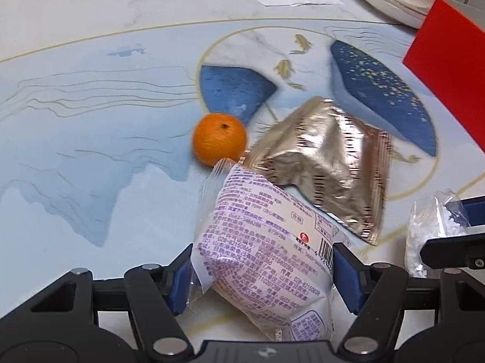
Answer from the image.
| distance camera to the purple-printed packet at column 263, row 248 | 12.1 centimeters |
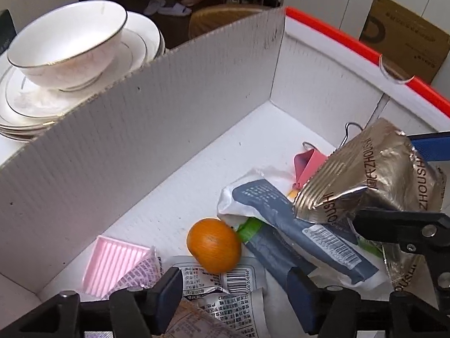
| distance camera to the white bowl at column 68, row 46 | 24.5 centimeters |
